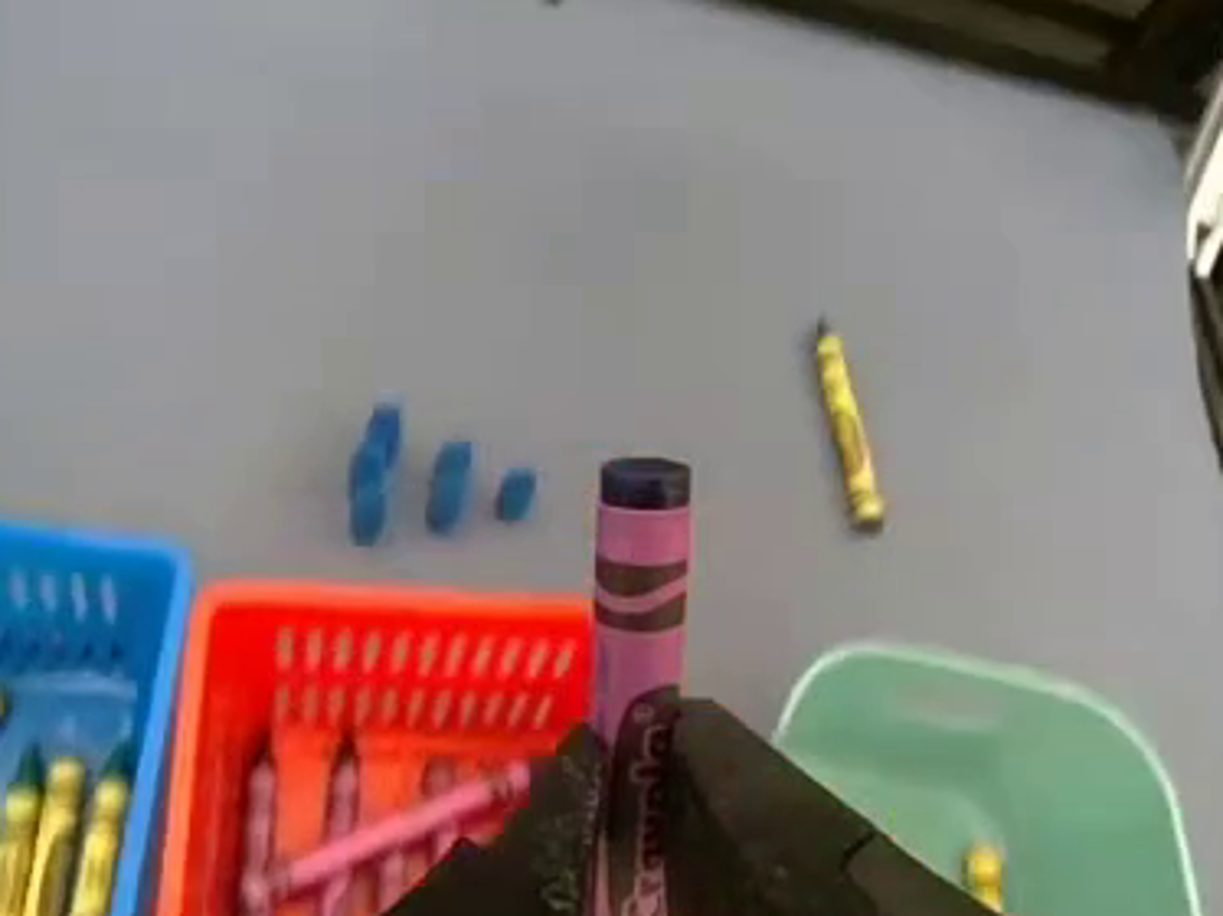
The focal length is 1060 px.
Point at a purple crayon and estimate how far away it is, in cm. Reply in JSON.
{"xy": [642, 521], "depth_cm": 9.1}
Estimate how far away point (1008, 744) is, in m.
0.288
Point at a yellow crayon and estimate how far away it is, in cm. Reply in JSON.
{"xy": [851, 443], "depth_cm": 36.9}
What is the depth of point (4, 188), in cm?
36.1
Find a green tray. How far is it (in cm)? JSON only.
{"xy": [969, 750], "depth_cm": 29.4}
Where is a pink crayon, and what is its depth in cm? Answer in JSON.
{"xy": [482, 793], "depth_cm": 27.8}
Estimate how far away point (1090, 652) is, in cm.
35.4
